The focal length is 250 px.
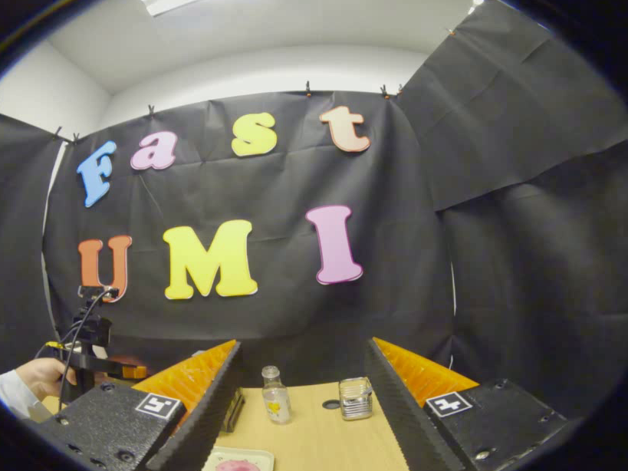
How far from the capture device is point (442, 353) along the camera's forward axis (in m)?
0.751

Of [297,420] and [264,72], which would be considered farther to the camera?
[264,72]

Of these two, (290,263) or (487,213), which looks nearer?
(487,213)

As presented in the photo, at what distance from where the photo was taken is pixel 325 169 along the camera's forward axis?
91.5 centimetres

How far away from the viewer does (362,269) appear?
33.08 inches

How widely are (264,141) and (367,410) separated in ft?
3.539

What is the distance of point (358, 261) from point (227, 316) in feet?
1.642

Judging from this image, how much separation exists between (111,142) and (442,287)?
1.642 m

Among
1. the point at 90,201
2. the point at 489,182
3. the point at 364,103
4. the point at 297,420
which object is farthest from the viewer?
the point at 364,103

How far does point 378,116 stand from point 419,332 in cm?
104.4

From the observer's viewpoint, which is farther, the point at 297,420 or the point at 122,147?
the point at 122,147

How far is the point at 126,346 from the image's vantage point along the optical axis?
66.4cm

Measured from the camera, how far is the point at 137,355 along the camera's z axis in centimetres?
66.5

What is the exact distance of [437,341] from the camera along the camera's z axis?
76.1 centimetres

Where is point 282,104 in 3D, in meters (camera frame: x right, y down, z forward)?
(-0.135, -0.691, 0.996)

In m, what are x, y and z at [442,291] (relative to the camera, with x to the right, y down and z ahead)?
(0.472, 0.223, 0.800)

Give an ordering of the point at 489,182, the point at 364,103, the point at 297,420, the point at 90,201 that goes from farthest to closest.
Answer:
the point at 364,103, the point at 90,201, the point at 489,182, the point at 297,420

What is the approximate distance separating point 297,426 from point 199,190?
3.054 ft

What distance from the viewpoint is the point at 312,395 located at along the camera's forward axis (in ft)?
1.923

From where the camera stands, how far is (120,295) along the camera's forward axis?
0.715 meters

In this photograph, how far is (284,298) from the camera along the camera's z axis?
0.797 metres

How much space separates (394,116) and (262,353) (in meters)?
1.246

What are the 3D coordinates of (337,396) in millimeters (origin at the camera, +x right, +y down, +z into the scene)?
(74, 517, 561)
